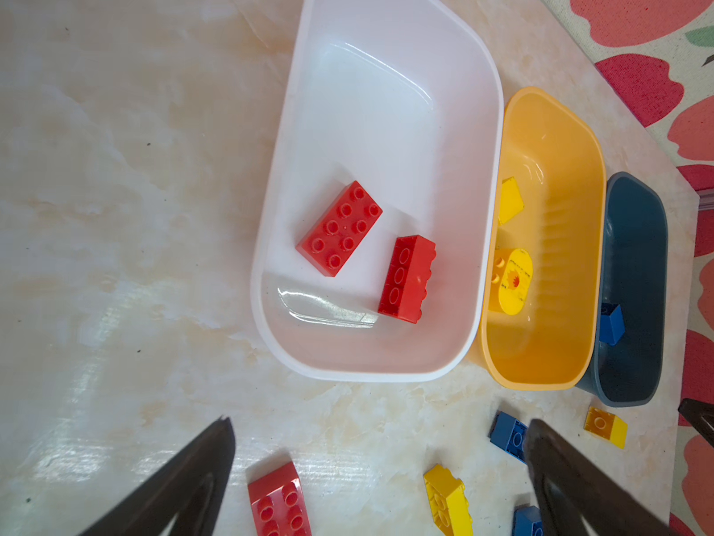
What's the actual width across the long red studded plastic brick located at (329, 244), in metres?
around 0.031 m
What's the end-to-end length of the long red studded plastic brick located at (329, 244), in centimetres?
around 6.6 cm
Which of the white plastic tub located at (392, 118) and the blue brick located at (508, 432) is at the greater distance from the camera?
the blue brick
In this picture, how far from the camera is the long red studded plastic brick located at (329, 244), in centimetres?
around 21.6 cm
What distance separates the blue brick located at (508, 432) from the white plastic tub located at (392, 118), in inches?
around 12.2 in
